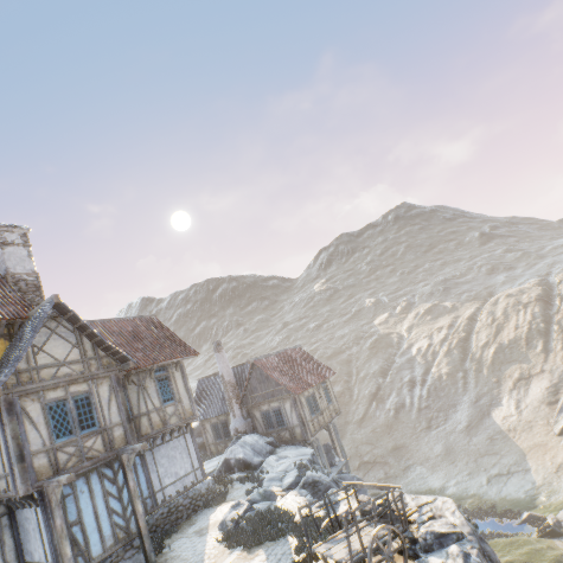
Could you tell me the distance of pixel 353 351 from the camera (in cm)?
6630

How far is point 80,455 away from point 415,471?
33317 mm

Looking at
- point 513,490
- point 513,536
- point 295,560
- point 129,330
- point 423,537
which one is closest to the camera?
point 423,537

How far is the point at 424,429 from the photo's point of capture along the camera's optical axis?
41105mm

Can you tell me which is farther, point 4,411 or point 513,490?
point 513,490

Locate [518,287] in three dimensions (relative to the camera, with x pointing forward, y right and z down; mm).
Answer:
(56922, 34361, 1217)

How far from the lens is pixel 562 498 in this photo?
25.1 m

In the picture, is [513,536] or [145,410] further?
[513,536]

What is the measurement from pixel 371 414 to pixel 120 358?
39.7 meters

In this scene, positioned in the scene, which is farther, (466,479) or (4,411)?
(466,479)

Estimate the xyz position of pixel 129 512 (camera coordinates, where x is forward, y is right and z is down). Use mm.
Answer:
(12931, -5503, 8422)

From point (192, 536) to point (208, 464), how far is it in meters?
11.1

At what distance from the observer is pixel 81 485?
12.0 meters

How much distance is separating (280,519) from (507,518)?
2176cm

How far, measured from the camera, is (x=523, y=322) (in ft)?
157

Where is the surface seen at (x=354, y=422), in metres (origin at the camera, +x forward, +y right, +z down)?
(47.55, 9.29, 18.17)

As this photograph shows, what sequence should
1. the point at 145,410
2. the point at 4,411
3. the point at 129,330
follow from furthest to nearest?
1. the point at 129,330
2. the point at 145,410
3. the point at 4,411

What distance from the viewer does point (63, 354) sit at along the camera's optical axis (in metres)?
13.2

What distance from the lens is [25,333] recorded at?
41.8 ft

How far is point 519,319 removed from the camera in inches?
1915

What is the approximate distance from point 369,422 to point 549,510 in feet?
74.9

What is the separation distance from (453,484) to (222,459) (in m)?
22.0

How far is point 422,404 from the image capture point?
44.7 m
